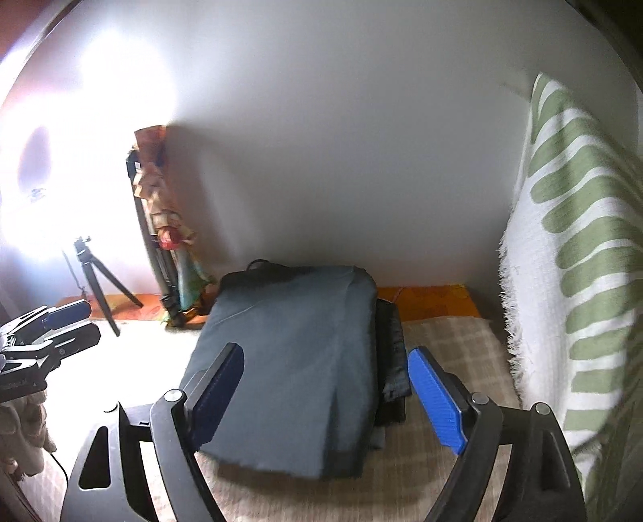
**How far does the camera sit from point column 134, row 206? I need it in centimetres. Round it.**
27 centimetres

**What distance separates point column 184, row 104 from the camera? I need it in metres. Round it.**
0.23 metres

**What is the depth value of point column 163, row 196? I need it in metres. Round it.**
0.27 metres

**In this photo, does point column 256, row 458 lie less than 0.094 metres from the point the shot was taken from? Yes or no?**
no

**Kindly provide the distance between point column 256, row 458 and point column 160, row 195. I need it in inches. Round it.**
13 inches

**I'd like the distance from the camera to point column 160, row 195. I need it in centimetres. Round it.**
26 centimetres

